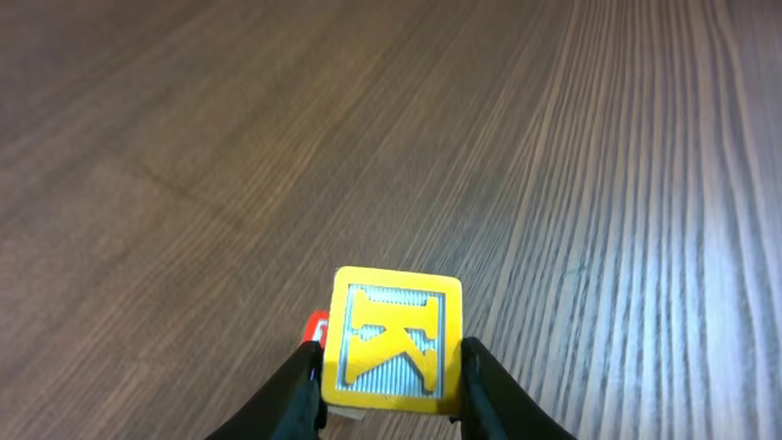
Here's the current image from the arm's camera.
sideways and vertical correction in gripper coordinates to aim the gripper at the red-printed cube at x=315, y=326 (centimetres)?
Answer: 2.8 cm to the left, 2.9 cm down
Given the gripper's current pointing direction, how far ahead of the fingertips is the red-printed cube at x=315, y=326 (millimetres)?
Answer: 46 mm
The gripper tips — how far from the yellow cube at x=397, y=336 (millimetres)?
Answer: 12 mm
